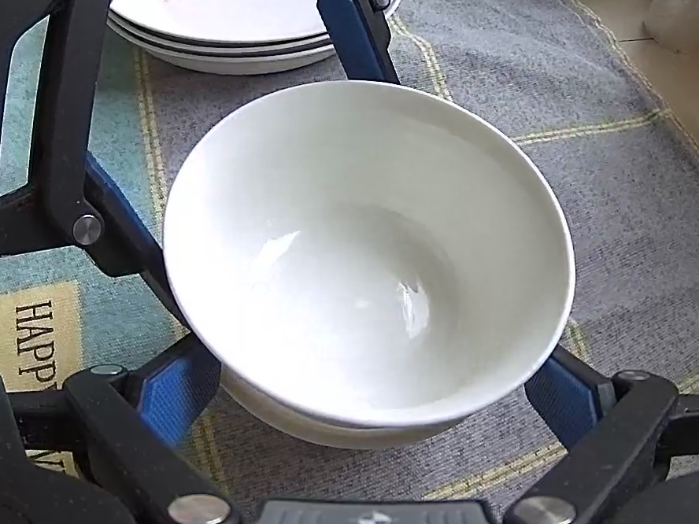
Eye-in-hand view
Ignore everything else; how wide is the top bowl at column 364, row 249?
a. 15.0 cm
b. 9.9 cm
b
